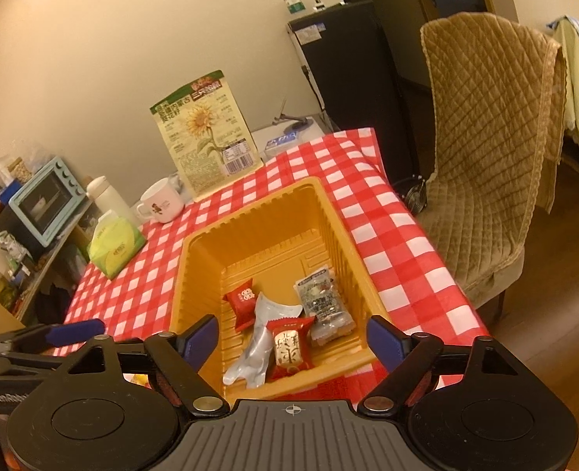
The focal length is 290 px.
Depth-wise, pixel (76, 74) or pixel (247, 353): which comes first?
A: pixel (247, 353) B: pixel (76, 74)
A
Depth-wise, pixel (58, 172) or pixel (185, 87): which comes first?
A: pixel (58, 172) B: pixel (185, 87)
B
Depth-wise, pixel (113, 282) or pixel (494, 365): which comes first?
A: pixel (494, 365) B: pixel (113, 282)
A
